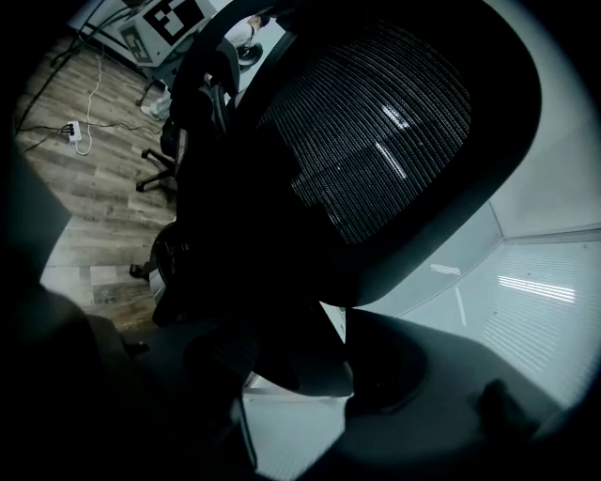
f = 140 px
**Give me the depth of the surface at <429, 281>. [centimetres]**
Somewhere near 82cm.

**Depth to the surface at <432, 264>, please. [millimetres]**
822mm from the camera.

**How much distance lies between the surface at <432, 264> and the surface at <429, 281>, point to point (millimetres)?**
approx 126mm

